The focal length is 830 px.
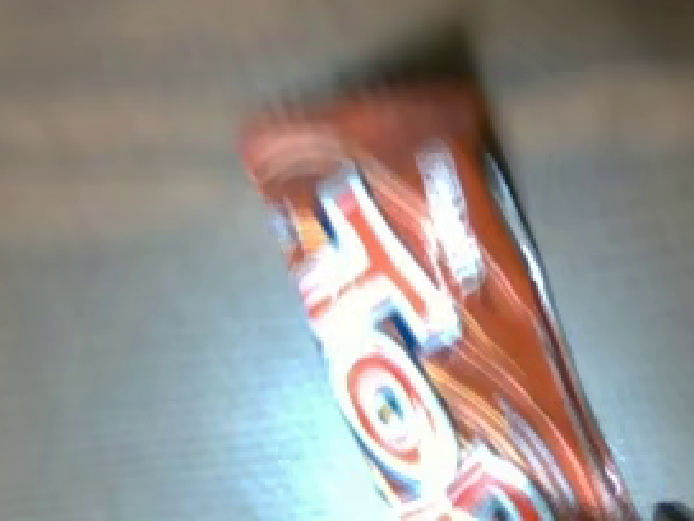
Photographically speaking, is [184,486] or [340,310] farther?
[184,486]

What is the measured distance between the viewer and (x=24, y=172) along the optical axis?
0.181m

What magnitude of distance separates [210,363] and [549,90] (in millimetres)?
93

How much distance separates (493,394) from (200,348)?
0.069 metres

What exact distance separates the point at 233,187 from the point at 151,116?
2.2cm

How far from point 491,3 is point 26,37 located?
0.305ft

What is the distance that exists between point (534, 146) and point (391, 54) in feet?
0.109

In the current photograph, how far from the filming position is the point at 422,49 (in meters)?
0.160

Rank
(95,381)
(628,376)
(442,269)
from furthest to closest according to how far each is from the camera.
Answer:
1. (95,381)
2. (628,376)
3. (442,269)

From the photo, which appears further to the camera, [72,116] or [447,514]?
[72,116]

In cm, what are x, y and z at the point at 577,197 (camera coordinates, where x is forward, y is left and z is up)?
(16.2, -4.6, 1.2)

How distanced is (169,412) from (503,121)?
0.325 ft

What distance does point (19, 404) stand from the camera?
0.198 metres

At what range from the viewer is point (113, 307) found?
187mm

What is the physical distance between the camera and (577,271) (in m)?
0.167

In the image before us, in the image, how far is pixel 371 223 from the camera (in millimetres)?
148

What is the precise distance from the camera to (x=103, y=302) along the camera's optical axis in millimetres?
187

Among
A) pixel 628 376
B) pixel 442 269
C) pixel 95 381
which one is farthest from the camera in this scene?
pixel 95 381

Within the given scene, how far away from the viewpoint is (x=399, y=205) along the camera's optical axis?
148 mm

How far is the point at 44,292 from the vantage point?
18.8cm

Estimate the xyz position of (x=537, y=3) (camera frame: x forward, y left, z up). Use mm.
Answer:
(154, -36, 48)

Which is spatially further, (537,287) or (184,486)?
(184,486)

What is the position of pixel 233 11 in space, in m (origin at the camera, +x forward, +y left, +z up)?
(0.164, 0.022, 0.048)
